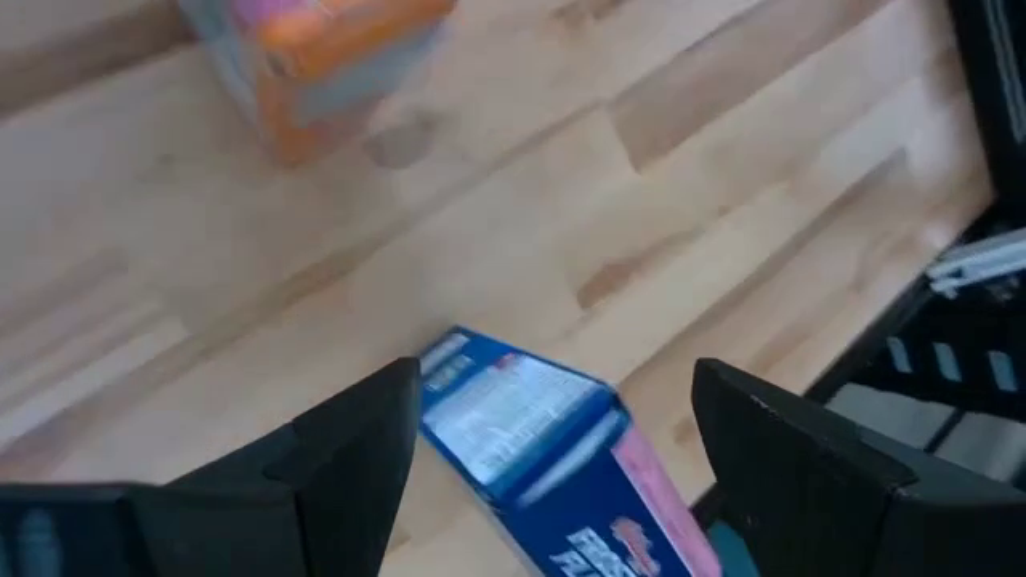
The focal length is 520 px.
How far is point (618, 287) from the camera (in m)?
0.275
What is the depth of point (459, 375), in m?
0.180
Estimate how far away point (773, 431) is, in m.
0.078
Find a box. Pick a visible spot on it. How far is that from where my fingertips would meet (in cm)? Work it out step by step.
Where the fingertips would meet: at (564, 383), depth ≈ 11.0 cm
Box: at (529, 425), depth ≈ 12.9 cm
Ahead = object depth - fingertip depth = 12.9 - 11.0 = 1.9 cm
Right of the fingertips ≈ -0.7 cm
Down from the fingertips ≈ 1.4 cm
Straight-line distance = √(ahead² + right² + down²) = √(1.9² + (-0.7)² + 1.4²) = 2.5 cm
